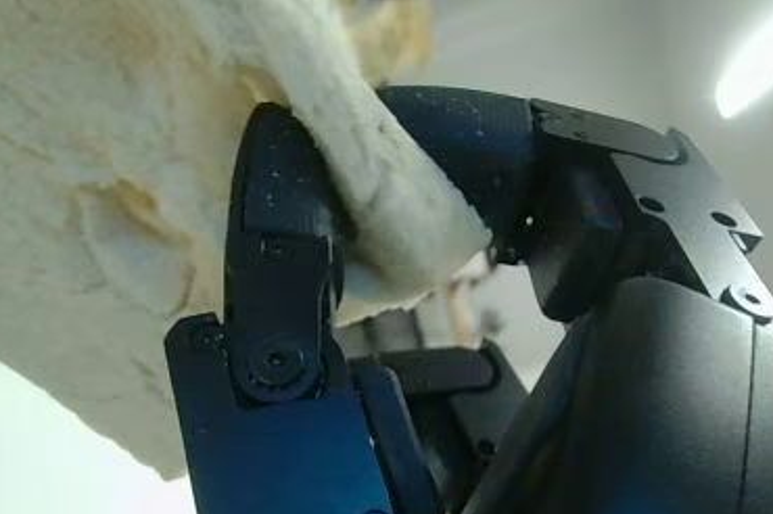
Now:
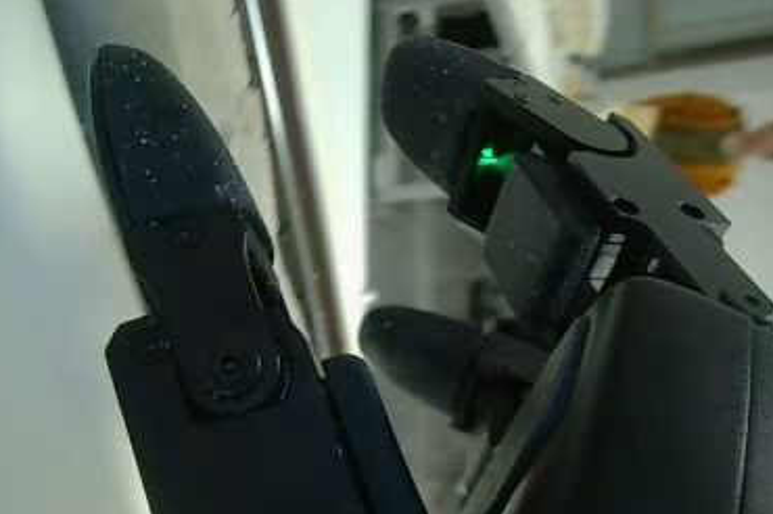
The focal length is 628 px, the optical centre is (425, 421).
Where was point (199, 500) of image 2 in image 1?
on the gripper
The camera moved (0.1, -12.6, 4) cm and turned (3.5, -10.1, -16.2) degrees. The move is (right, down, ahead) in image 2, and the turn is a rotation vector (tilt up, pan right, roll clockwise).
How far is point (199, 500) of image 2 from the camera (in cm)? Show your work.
Match in image 1: it moves with the camera, so can't triangulate
Depth ≈ 7.1 cm
